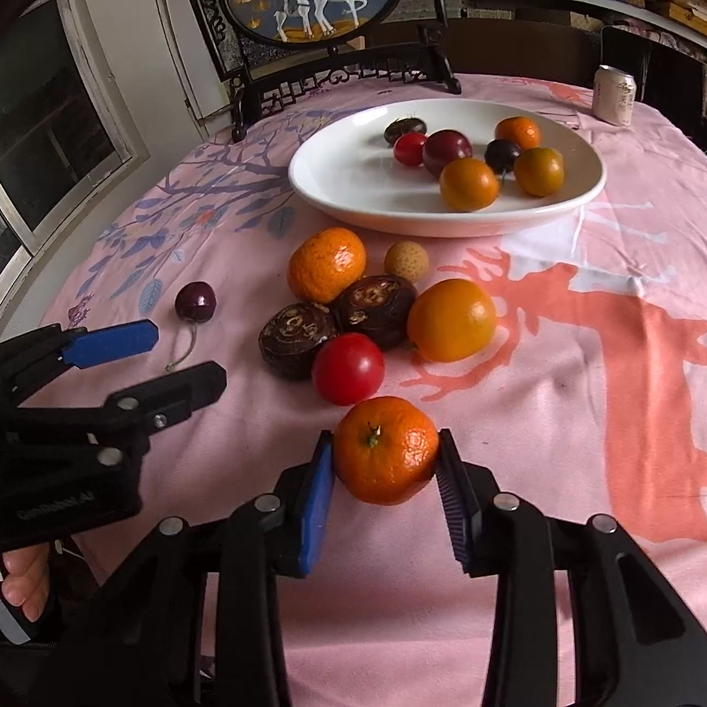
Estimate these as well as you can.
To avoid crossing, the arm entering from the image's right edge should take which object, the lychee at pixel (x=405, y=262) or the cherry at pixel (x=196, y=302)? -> the lychee
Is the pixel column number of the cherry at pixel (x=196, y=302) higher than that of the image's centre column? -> no
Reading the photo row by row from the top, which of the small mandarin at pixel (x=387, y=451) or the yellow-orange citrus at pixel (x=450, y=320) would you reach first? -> the yellow-orange citrus
